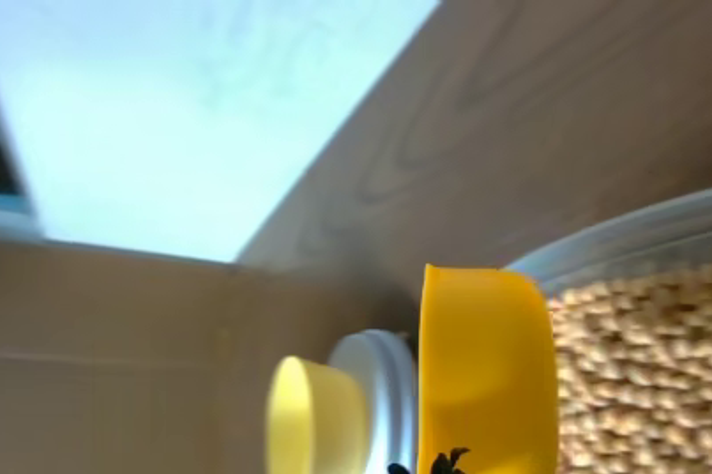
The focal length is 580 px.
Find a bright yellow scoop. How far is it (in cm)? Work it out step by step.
Position in the image: (488, 368)
Opposite edges: (420, 390), (555, 392)
Span in the image = √((555 - 420)² + (392 - 390)²) = 135 px
Physical span ≈ 3.1 cm
Depth = focal length · physical span / span in the image = 580 · 3.1 / 135 = 13.3 cm
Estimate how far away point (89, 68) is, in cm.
56.0
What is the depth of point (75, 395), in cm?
105.5
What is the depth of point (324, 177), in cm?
69.3
